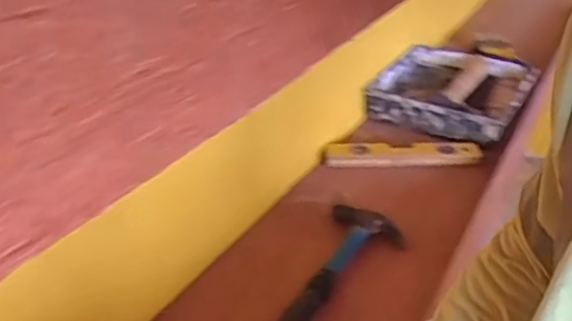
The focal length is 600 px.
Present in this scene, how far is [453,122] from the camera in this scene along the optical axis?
3.708ft

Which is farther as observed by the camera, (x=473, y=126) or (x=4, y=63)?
(x=473, y=126)

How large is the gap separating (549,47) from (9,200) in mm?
1806

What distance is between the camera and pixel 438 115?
3.723ft

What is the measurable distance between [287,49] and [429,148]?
893 millimetres

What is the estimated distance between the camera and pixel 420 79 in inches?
53.58

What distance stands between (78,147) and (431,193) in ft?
3.166

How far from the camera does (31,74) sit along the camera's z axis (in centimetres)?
13.7

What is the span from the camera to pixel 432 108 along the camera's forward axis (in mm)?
1130

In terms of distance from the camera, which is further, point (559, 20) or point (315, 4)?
point (559, 20)

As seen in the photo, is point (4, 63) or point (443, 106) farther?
point (443, 106)

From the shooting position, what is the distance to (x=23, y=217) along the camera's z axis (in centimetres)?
14.8

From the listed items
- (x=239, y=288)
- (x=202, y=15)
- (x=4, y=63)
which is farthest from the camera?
(x=239, y=288)

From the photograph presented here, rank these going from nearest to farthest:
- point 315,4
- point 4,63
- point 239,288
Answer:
point 4,63 < point 315,4 < point 239,288

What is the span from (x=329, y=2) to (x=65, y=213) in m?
0.156

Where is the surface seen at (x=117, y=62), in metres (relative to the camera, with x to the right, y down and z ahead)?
(-0.045, -0.026, 0.160)

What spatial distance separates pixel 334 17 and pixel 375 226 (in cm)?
66.3

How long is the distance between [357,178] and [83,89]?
927 mm

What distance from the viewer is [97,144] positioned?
0.162 meters

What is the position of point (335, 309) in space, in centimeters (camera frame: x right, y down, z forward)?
(6.4, 19.3, 76.9)

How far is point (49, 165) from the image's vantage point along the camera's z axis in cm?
15.1

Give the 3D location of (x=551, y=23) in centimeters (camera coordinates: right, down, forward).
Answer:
(78.4, -40.6, 176.3)

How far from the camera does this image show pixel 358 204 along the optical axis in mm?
1046
